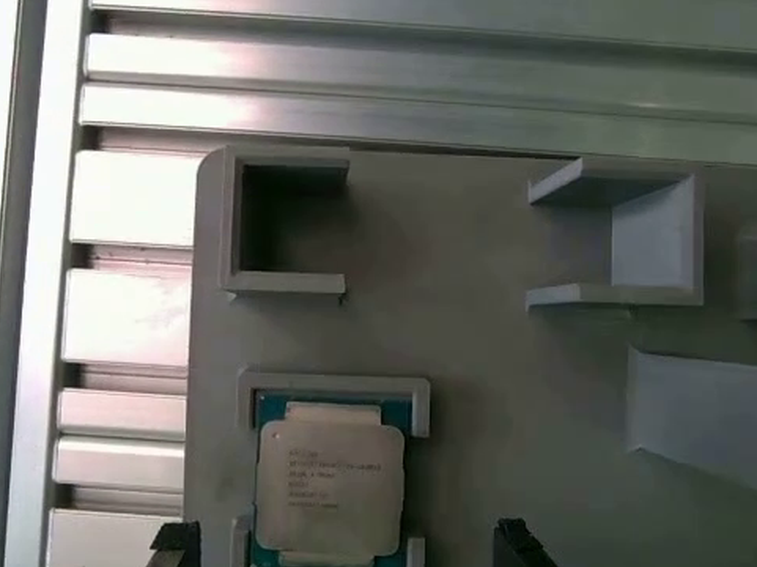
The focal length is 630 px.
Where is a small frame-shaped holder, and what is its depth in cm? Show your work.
Position in the image: (652, 200)
Opposite edges: (614, 159), (614, 304)
Apparent span = 304 - 159 = 145 px
Physical span ≈ 3.8 cm
Depth = focal length * physical span / apparent span = 630 * 3.8 / 145 = 16.5 cm
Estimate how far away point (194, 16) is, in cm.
21.1
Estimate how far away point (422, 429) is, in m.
0.186
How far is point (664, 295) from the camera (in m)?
0.161
